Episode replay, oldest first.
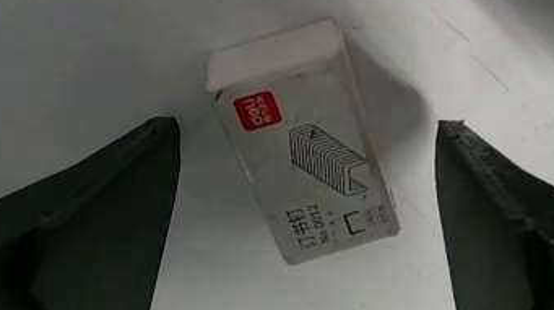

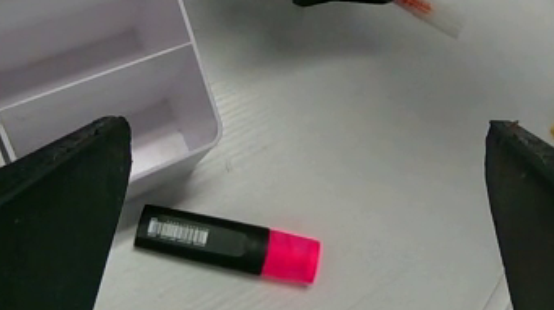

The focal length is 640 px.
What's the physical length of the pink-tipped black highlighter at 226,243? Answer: around 11 cm
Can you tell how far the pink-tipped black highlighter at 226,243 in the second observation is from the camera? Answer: Its depth is about 36 cm.
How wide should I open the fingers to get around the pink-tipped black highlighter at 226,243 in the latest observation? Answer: Around 3 cm, I'd say.
